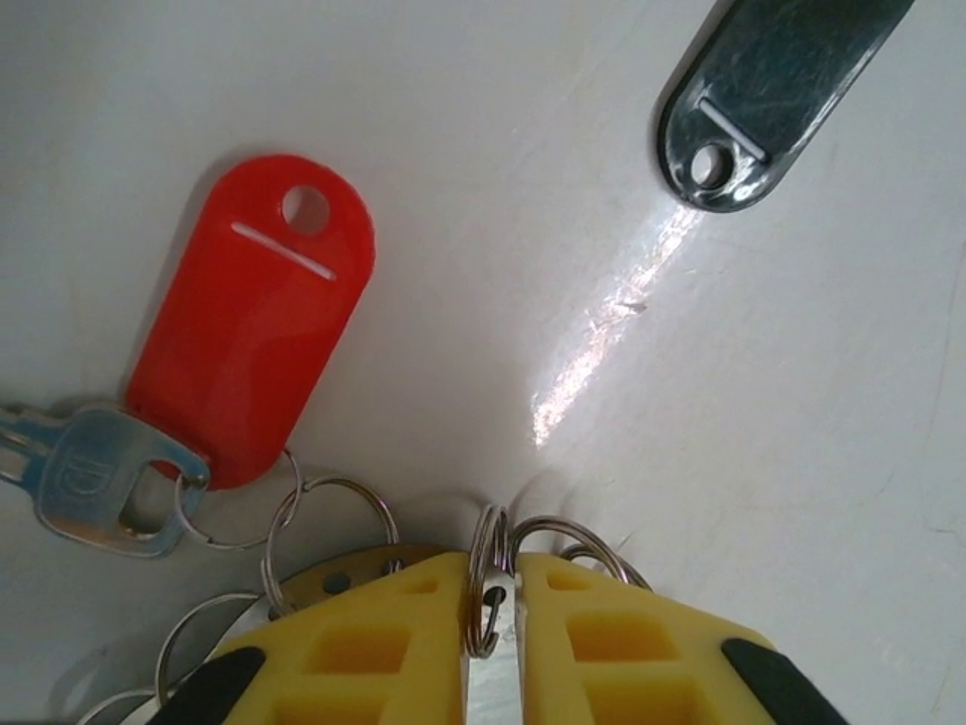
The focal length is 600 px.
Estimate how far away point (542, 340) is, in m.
0.093
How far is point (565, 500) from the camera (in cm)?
10.3
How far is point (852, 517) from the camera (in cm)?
12.0
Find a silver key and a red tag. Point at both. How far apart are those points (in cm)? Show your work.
Silver key: pixel (79, 464), depth ≈ 7.9 cm
Red tag: pixel (266, 287), depth ≈ 7.8 cm
Offset in the image plane ≈ 3.5 cm
Depth offset = 7.9 − 7.8 = 0.1 cm
Total distance = √(offset in the image plane² + depth offset²) = √(3.5² + 0.1²) = 3.5 cm
